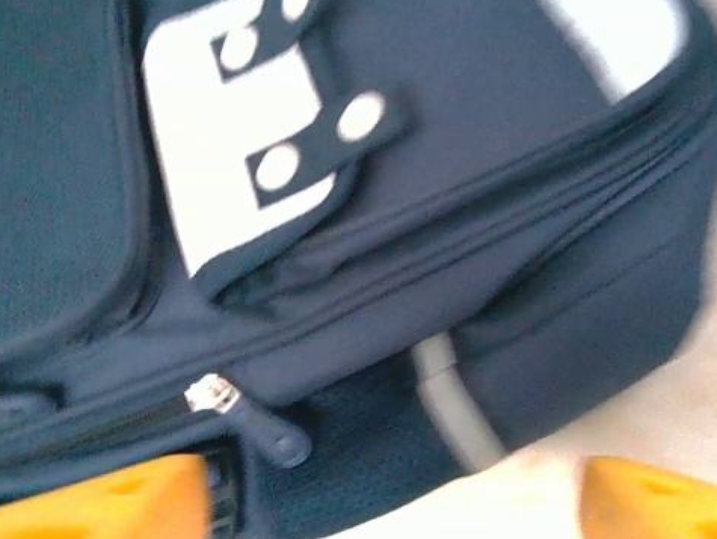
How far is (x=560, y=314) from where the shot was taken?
0.176m

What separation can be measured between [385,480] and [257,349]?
0.194 ft

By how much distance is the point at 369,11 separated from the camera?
223mm

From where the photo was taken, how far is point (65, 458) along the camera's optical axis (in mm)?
211

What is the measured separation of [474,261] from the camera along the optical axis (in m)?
0.188

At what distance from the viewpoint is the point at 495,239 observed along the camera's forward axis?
0.186 metres

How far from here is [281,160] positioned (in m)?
0.205

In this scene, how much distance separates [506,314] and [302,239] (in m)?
0.070

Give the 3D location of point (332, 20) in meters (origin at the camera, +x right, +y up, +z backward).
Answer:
(-0.010, 0.095, -0.227)

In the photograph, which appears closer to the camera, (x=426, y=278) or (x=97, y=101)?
(x=426, y=278)

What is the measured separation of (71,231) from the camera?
209mm

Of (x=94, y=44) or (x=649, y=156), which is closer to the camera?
(x=649, y=156)

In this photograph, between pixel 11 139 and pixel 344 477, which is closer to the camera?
pixel 344 477

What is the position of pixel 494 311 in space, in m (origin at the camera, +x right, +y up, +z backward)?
(0.044, -0.014, -0.191)

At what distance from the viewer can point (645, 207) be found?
172 mm

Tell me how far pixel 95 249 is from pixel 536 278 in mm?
146

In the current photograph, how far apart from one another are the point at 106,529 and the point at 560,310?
0.461 feet

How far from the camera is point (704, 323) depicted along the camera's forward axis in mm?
224

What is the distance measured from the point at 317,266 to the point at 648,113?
0.376ft

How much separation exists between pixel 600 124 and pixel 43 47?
0.228 meters

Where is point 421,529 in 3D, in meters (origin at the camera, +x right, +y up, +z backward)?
(0.024, -0.097, -0.221)
